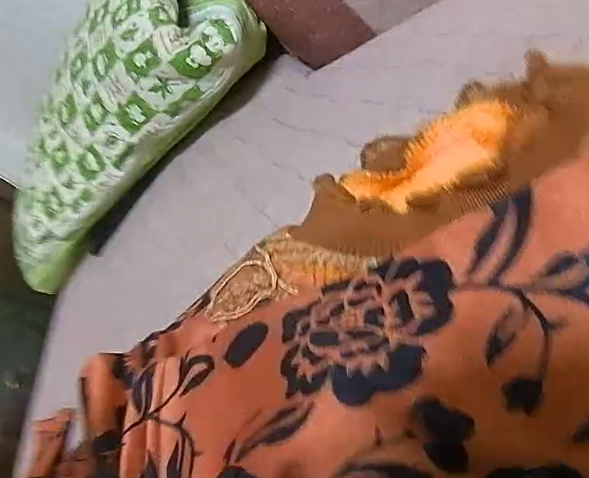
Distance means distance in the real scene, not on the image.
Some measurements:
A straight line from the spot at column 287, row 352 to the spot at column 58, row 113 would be 50.8 centimetres long.
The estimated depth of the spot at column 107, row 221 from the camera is 60.7 centimetres.
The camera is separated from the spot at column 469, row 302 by 14.6 centimetres.
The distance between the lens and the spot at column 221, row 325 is 23.5 centimetres.
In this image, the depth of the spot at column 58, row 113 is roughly 54.4 centimetres.
